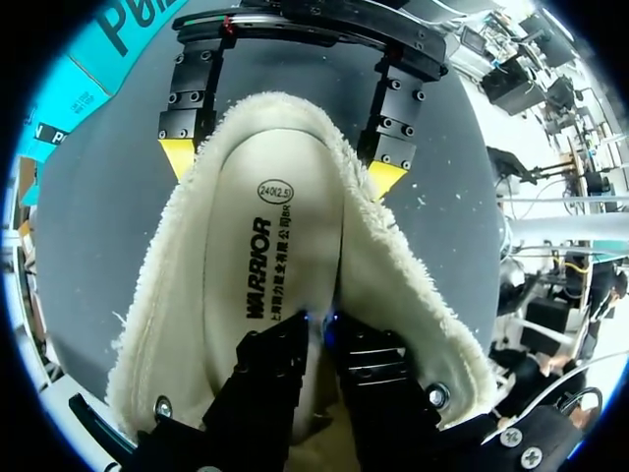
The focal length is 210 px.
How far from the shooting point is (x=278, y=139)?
0.09m

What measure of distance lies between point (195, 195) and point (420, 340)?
0.337ft

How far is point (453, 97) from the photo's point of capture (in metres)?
0.14

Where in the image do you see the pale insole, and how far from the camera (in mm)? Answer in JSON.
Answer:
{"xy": [264, 246], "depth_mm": 95}

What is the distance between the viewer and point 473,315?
14.4cm

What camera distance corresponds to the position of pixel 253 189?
0.301 ft

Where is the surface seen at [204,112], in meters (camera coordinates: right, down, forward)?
(-0.052, -0.058, 0.067)

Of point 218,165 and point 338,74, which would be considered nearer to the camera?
point 218,165

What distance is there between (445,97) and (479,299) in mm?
194

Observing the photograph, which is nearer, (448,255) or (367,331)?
(367,331)

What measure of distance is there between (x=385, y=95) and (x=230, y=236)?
0.10m

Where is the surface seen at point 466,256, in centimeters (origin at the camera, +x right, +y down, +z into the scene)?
(11.6, 1.0, 14.0)

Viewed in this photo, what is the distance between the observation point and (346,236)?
0.338 feet

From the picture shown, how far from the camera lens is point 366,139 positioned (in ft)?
0.29

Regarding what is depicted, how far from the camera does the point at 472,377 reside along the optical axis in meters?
0.04

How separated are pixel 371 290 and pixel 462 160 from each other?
0.465 feet

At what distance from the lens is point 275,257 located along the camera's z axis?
0.10 metres

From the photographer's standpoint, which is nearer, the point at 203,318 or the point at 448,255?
the point at 203,318
